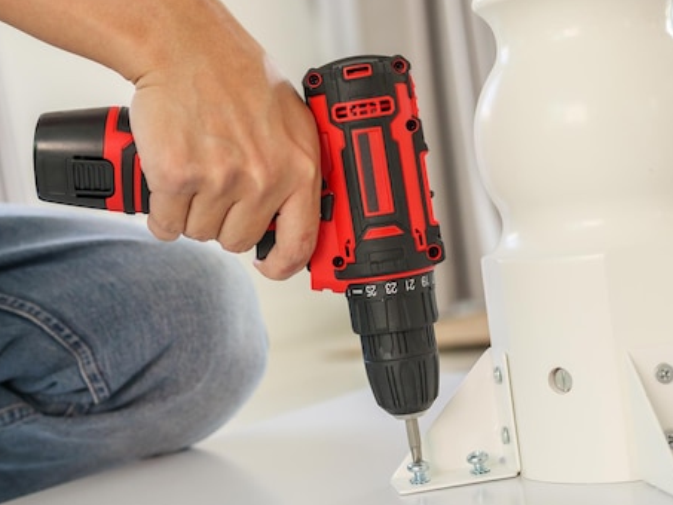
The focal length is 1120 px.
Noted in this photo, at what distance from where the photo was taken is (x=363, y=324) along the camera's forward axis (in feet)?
3.01

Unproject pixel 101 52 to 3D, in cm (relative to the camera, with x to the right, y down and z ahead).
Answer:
(-18, -16, 89)

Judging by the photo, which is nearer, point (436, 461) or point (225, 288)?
point (436, 461)

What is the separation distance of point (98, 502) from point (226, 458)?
0.18 meters

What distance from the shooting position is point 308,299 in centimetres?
346

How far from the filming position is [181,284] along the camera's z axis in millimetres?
1343

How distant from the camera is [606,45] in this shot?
2.85 ft

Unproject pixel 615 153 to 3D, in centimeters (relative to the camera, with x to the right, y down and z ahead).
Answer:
(22, -8, 87)

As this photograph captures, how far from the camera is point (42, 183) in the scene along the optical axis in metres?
0.98

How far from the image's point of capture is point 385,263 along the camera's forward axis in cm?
90

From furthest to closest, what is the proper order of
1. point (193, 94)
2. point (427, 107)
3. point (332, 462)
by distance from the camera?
point (427, 107)
point (332, 462)
point (193, 94)

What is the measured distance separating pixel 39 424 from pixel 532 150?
2.25 ft

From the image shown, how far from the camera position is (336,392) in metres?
2.15

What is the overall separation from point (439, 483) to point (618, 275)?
0.78 ft

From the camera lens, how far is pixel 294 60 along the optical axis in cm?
346

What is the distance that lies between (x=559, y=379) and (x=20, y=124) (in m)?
2.33

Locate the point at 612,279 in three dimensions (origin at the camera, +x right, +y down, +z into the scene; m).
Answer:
(0.21, 0.02, 0.85)

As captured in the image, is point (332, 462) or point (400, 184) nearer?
point (400, 184)

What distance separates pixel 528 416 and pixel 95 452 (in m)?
0.59

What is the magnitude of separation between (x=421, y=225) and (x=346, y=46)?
2.56 m

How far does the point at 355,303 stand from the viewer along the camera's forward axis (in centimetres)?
92

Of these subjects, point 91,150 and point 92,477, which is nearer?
point 91,150

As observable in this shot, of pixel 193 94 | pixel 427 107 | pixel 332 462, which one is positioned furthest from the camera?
pixel 427 107
